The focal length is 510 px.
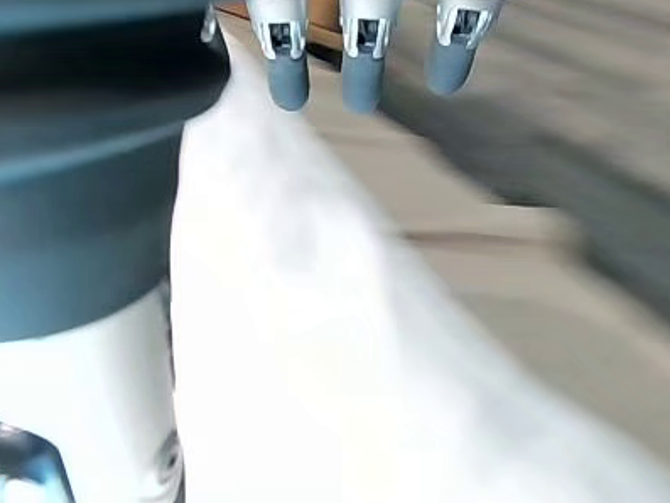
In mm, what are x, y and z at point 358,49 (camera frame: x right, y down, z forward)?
(8, -68, 169)

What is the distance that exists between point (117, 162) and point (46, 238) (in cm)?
1.3

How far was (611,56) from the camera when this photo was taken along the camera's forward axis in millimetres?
716

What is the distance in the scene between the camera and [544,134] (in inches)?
31.71

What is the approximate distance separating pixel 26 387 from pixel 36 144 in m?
0.04

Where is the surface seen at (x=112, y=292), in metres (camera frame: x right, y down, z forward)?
(-0.032, 0.006, 0.073)

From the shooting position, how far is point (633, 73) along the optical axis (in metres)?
0.69

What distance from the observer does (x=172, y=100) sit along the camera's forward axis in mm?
61

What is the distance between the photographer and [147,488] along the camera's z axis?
3.68 inches

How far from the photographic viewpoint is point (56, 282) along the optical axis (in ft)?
0.22

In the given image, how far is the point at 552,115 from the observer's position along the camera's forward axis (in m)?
0.79

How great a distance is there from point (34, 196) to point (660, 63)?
0.80 m

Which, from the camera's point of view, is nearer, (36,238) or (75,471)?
(36,238)

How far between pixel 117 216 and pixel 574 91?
2.731ft

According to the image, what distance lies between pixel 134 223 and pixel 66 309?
0.048ft

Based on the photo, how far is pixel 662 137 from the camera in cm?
65.5

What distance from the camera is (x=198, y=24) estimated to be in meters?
0.07

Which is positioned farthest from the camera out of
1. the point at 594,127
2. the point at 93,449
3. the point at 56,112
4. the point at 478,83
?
the point at 478,83

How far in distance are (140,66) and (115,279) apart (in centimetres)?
3.0

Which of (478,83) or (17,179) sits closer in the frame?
(17,179)

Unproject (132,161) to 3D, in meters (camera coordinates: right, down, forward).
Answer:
(-0.027, -0.012, 0.066)

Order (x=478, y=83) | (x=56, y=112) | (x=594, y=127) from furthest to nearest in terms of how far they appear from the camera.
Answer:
(x=478, y=83) > (x=594, y=127) > (x=56, y=112)

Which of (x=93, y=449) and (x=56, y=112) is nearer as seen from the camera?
(x=56, y=112)
